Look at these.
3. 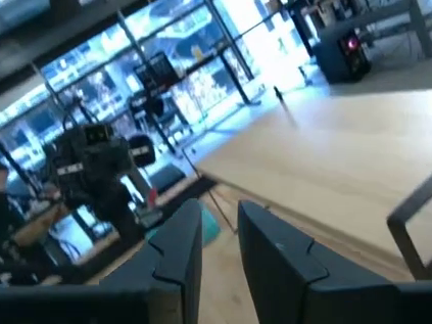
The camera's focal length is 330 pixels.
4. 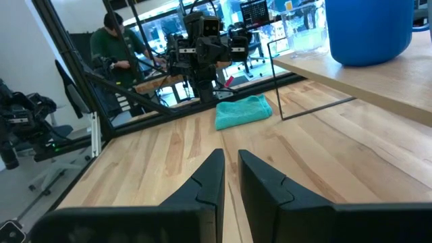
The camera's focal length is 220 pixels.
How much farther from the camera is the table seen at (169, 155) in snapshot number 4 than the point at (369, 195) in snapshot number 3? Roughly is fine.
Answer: 0.3 metres.
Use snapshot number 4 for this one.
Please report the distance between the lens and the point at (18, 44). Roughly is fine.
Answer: 3.4 metres.
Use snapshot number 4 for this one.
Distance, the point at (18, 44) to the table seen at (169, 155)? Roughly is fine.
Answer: 4.4 metres.
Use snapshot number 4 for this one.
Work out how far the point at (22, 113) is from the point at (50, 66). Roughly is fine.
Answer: 3.7 metres.
